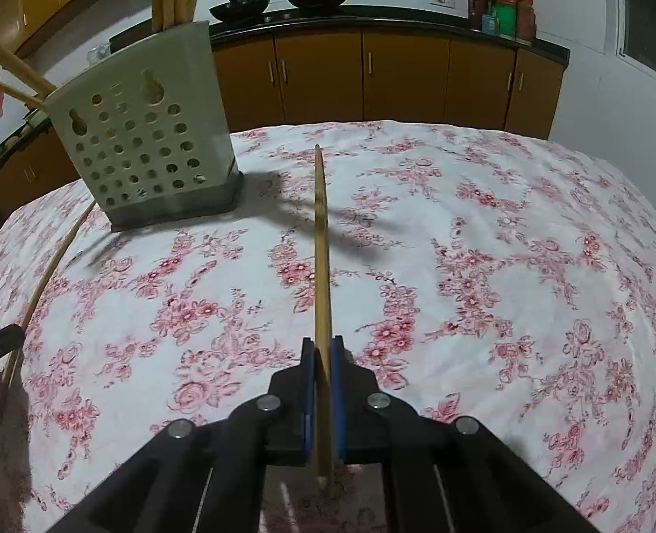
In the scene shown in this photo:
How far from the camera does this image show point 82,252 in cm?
19.5

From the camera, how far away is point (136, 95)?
12.7 centimetres

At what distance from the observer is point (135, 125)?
14.4 cm

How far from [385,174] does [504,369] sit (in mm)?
180

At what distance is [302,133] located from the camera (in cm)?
29.4

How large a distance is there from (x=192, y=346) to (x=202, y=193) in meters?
0.118

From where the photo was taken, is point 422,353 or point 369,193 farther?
point 369,193

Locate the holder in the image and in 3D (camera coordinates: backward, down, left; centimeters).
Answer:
(147, 144), at (-15.6, -8.6, 12.4)

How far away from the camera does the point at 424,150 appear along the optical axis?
0.265 metres

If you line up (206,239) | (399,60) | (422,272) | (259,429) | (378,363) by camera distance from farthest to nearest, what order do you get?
1. (399,60)
2. (206,239)
3. (422,272)
4. (378,363)
5. (259,429)

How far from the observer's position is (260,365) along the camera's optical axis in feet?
0.417

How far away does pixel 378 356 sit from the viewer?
5.03 inches

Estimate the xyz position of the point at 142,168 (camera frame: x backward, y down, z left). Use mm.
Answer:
(-171, -74, 136)

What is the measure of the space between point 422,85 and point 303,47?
22.51 inches

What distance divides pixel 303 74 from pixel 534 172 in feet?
3.838

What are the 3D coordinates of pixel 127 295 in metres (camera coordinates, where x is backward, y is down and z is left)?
(-0.158, 0.019, 0.134)

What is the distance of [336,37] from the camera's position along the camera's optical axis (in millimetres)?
944
